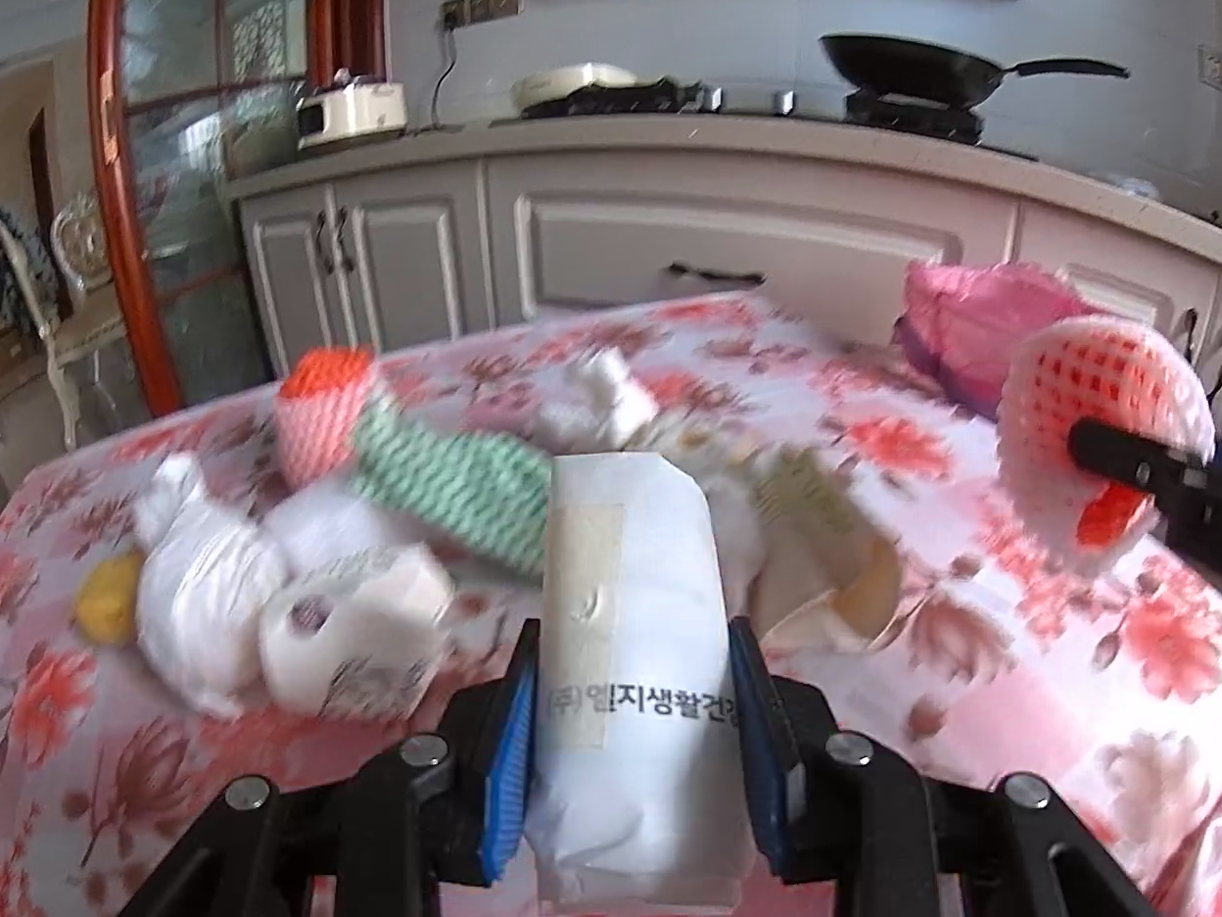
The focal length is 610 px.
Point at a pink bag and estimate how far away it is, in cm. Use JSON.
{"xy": [963, 323], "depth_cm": 40.5}
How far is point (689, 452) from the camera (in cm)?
30.9
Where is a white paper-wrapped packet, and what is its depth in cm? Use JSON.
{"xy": [637, 819], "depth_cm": 8.3}
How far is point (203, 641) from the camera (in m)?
0.177
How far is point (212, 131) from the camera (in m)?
1.061
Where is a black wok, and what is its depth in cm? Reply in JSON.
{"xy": [893, 67], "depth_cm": 65.4}
